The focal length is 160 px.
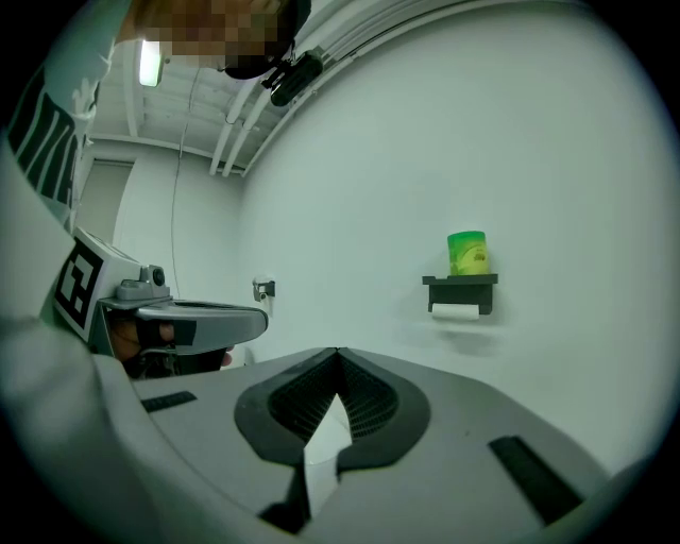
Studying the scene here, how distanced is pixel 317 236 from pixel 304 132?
2.850ft

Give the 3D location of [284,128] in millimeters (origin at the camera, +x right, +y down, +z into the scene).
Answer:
(-531, -1369, 1226)

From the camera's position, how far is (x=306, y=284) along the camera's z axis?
2.581 feet

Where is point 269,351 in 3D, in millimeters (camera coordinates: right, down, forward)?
(-510, 620, 1048)

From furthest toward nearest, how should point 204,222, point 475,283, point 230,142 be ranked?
point 204,222
point 230,142
point 475,283

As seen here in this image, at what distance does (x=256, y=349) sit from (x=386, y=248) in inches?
53.80

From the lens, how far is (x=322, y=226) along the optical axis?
28.80 inches

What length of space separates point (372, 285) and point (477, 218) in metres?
0.38

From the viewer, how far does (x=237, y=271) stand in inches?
68.77

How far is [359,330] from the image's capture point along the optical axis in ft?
1.84

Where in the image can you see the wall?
[574, 159]

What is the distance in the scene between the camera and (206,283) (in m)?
1.66

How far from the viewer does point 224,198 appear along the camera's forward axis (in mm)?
1866

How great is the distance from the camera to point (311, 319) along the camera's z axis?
0.74 metres

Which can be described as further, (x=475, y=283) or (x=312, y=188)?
(x=312, y=188)

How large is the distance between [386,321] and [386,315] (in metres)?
0.02

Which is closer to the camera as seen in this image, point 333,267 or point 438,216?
point 438,216

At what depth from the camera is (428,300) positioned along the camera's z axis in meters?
0.42
